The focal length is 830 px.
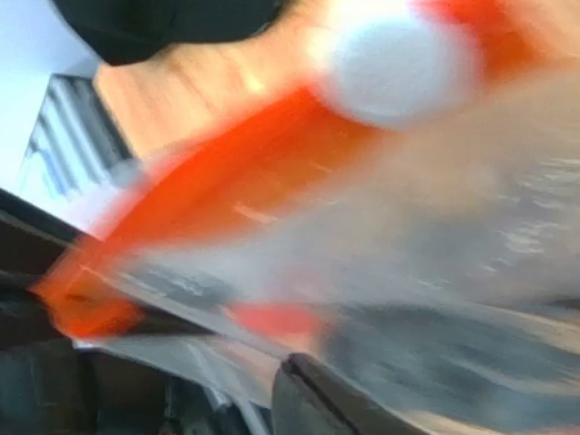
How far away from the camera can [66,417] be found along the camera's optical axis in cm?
46.1

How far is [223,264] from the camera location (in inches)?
6.26

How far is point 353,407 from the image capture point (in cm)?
11.3

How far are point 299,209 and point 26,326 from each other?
6.5 cm

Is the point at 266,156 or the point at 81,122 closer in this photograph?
the point at 266,156

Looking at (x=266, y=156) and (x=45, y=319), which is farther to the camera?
(x=45, y=319)

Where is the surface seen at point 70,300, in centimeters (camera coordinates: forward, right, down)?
(17.0, -4.7, 1.7)

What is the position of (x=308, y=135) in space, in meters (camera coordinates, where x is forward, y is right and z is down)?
(0.132, 0.002, -0.012)

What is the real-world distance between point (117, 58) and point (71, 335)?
430 millimetres

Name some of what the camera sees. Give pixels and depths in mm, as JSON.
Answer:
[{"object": "zipper", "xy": [206, 185], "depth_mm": 142}]

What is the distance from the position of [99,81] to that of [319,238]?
541 millimetres

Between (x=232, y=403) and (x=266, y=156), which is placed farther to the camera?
(x=232, y=403)

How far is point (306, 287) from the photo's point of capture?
16.6 cm

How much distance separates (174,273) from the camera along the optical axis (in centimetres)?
16.2

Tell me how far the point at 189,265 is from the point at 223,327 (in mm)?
26

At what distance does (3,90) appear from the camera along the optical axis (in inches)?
27.63

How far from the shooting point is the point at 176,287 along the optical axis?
167 millimetres

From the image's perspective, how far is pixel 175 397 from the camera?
1.765 feet
